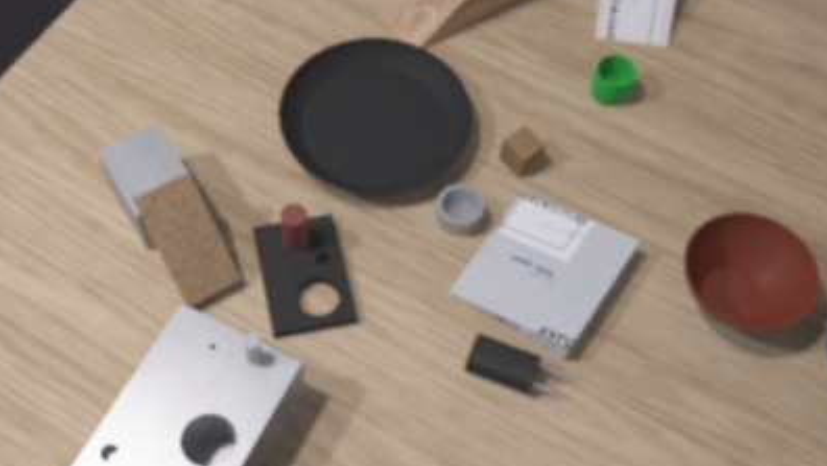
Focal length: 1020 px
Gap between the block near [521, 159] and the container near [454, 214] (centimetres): 4.1
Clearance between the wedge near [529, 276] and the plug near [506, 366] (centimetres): 1.3
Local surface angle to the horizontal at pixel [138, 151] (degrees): 0
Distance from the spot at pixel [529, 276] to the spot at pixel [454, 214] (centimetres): 7.3
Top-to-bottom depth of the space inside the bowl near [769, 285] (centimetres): 3.6
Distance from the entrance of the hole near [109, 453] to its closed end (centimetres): 1.1
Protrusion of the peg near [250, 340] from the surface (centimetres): 2.4
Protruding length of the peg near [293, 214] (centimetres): 3.3
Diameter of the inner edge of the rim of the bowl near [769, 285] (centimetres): 8.6
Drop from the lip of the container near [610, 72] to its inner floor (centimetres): 2.1
